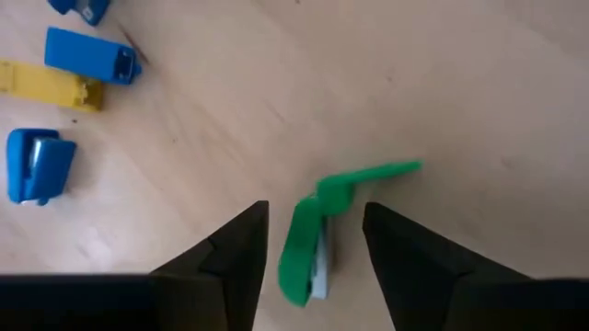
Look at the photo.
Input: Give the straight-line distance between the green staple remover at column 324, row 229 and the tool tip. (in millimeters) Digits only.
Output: 4
